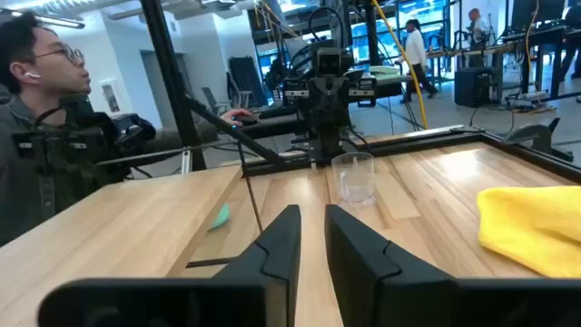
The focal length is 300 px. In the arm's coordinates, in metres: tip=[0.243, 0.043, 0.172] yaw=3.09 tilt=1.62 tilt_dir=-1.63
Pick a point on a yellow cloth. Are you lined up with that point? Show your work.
Yellow cloth: at (529, 214)
Where the gripper would land if it went straight down: below the image
Error right in the image ≈ 0.260 m
Error up in the image ≈ 0.226 m
Image right, in the arm's axes = (cos(yaw), sin(yaw)) = (cos(3.09), sin(3.09)) = (-0.999, 0.052)
Image up, in the arm's axes = (-sin(yaw), cos(yaw)) = (-0.052, -0.999)
Move = error right × image right + error up × image up = 0.260 × (-0.999, 0.052) + 0.226 × (-0.052, -0.999) = (-0.271, -0.212) m
Target = tip + move = (0.243, 0.043) + (-0.271, -0.212) = (-0.028, -0.169) m
Length of the move = √((-0.271)² + (-0.212)²) = 0.344 m
Lined up (within 0.02 m)? 0.344 ≥ 0.02, so no
